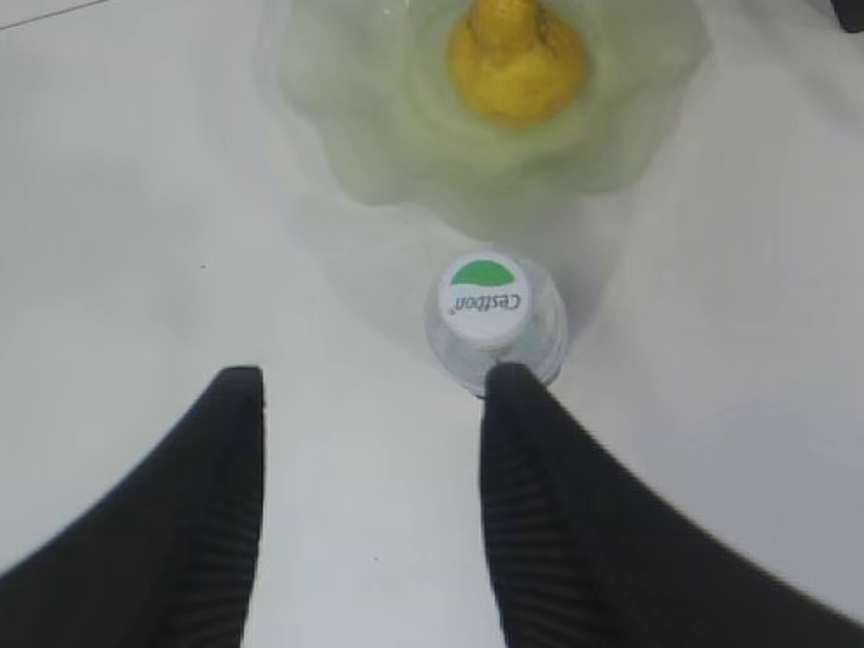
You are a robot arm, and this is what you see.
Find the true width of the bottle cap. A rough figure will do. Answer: about 3 centimetres
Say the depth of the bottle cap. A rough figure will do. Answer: about 29 centimetres
